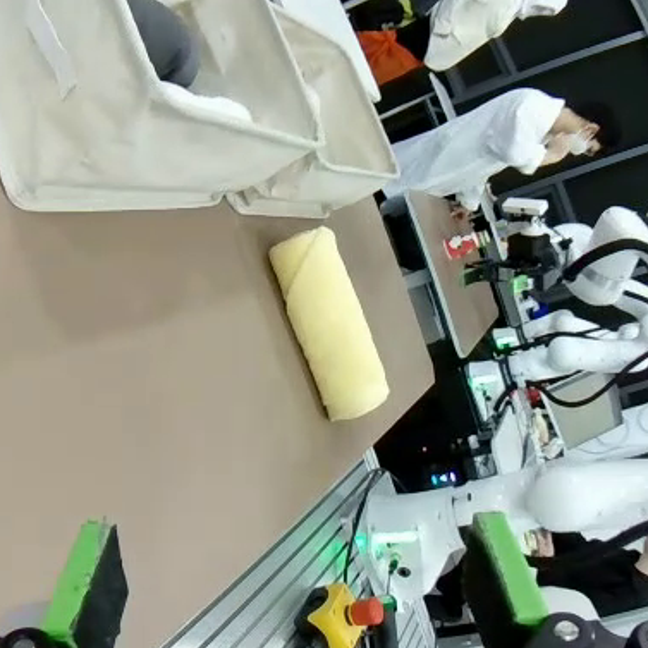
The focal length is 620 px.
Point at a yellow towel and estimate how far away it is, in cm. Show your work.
Pixel: (329, 322)
Edge pixels: (295, 236), (362, 415)
Span in the image = sqrt((362 - 295)**2 + (415 - 236)**2) = 191 px
Real span ~ 20.8 cm
Distance = focal length * real span / span in the image = 620 * 20.8 / 191 = 67.5 cm
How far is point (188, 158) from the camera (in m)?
0.436
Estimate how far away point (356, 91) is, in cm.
83.8
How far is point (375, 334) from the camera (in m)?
0.943
